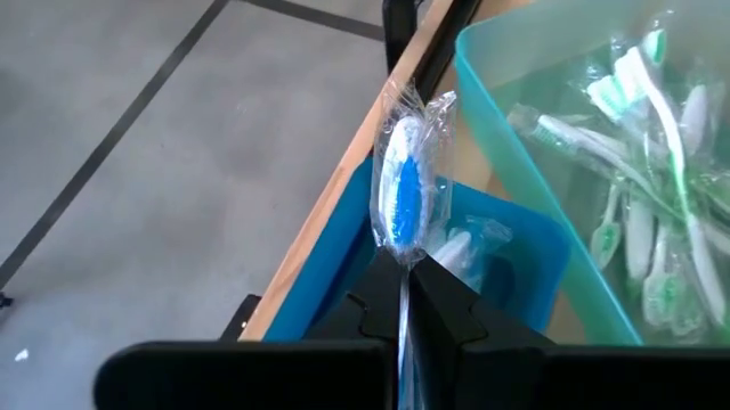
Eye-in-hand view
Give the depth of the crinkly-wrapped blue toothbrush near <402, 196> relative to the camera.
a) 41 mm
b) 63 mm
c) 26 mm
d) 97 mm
d)
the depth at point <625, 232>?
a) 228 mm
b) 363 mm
a)
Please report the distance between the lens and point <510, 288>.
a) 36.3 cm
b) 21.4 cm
b)
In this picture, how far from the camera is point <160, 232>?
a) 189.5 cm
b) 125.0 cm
b)
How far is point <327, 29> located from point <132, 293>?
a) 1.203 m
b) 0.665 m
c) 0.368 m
a)
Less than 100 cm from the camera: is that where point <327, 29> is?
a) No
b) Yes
a)
